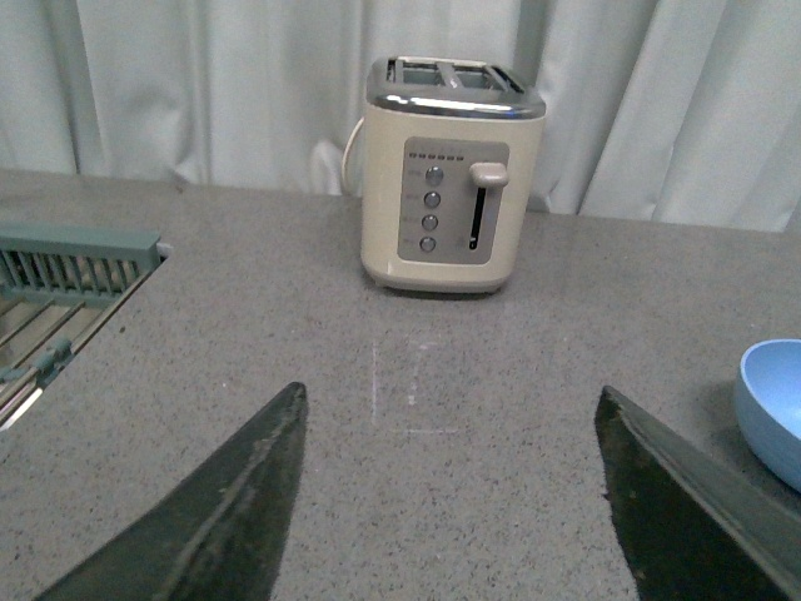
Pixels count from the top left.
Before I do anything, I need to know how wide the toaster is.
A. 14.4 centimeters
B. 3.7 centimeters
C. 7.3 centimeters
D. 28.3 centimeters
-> A
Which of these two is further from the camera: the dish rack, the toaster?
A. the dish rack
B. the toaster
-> A
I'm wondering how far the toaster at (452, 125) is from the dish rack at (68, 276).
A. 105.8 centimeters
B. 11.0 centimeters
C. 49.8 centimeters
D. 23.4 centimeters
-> C
